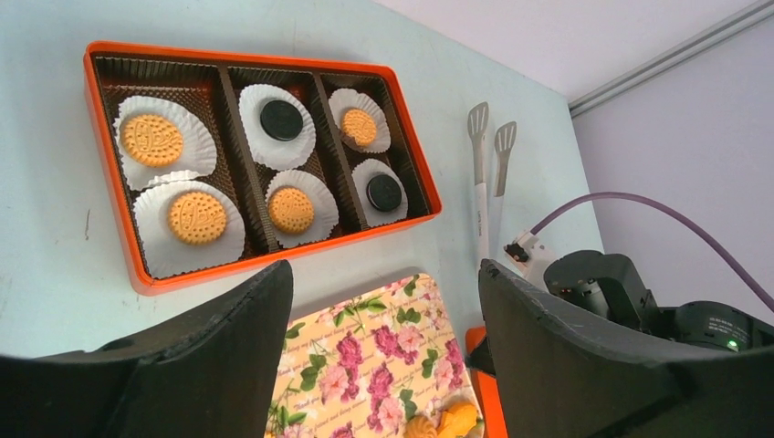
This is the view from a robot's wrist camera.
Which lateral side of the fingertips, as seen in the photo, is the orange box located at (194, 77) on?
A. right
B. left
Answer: B
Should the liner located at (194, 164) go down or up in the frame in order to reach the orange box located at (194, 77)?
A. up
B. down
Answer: A
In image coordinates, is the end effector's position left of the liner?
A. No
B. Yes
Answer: A
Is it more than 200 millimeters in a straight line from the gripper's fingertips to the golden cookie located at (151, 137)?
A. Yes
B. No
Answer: A
